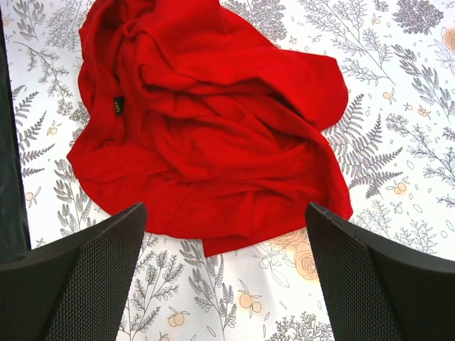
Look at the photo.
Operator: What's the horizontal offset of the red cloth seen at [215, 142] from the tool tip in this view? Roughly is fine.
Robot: Just about 0.01 m to the left.
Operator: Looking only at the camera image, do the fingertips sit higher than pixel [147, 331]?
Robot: Yes.
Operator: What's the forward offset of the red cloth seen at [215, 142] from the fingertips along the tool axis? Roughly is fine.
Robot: About 0.11 m.
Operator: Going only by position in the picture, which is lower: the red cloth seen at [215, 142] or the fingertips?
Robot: The fingertips are lower in the picture.
